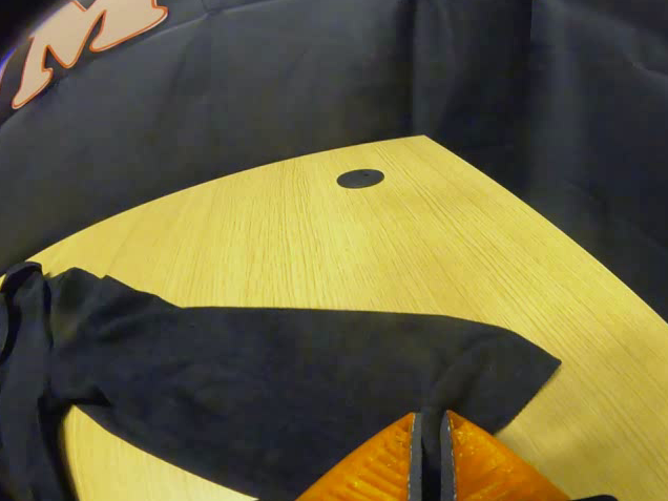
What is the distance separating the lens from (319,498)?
2.79 inches

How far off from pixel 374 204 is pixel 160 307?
0.22 m

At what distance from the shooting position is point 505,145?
662 mm

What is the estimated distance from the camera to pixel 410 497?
6.8 cm

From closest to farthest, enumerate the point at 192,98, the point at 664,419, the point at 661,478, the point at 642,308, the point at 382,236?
the point at 661,478, the point at 664,419, the point at 642,308, the point at 382,236, the point at 192,98

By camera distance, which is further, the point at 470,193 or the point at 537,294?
the point at 470,193

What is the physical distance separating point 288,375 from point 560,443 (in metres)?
0.14

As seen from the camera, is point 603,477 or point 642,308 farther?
point 642,308

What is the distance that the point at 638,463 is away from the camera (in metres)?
0.08

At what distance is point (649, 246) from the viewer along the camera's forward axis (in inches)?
17.78

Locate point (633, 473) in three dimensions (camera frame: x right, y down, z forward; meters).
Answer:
(0.132, 0.114, 0.079)

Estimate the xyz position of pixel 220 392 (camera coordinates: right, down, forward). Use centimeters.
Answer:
(-6.8, 8.3, 17.0)

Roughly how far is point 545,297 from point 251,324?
0.19 metres

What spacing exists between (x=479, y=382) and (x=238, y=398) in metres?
0.13

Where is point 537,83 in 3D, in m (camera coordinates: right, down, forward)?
(0.406, -0.450, 0.594)

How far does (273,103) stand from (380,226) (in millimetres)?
366

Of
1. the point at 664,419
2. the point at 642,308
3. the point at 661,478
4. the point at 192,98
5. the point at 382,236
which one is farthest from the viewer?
the point at 192,98

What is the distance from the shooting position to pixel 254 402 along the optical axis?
0.16 m

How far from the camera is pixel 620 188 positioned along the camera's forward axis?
49.2 centimetres

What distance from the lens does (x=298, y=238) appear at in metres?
0.30

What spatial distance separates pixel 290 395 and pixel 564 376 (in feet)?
0.48

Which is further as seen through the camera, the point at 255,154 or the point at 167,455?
the point at 255,154

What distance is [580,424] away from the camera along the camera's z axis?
0.371 feet
